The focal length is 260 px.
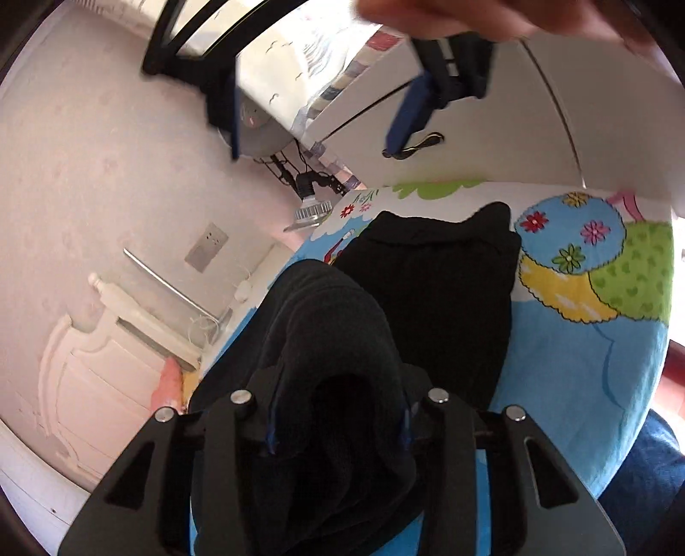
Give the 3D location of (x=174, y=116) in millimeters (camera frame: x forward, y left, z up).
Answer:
(691, 628, 627)

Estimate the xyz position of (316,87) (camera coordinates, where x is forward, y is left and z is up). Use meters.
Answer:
(0.387, 0.048, 0.361)

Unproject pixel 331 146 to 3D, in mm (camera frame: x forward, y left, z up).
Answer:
(481, 23, 275)

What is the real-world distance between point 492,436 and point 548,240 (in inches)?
8.04

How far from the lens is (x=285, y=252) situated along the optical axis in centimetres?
97.0

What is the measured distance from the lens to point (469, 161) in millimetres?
275

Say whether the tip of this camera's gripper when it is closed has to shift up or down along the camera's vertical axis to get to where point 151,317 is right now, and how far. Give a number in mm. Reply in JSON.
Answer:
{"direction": "down", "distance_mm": 94}

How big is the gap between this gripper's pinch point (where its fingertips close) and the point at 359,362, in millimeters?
52

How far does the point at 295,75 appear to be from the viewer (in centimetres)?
37.7

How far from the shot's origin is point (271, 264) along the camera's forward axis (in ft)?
3.226

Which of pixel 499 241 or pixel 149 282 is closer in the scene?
pixel 499 241

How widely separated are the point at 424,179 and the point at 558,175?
0.737 ft

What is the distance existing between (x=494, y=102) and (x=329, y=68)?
0.298m

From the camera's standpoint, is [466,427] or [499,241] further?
[499,241]

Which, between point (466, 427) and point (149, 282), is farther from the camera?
point (149, 282)

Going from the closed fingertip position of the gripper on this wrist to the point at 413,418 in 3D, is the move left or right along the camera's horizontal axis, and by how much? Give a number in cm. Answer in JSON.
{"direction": "right", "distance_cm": 2.3}

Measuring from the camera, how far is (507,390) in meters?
0.145

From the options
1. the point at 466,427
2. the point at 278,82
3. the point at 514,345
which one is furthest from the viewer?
the point at 278,82

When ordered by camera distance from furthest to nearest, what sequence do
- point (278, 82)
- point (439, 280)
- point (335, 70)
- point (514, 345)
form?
point (278, 82)
point (335, 70)
point (439, 280)
point (514, 345)

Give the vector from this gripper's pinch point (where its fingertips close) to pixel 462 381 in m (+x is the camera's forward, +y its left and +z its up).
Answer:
(0.015, -0.075, -0.026)

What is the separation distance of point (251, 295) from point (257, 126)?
0.549 meters

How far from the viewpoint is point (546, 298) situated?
0.528ft

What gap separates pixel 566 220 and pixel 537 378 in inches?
5.98

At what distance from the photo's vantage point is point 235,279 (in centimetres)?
95.6

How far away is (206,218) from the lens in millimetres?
860

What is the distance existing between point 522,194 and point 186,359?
111.0 cm

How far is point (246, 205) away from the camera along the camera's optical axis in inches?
35.70
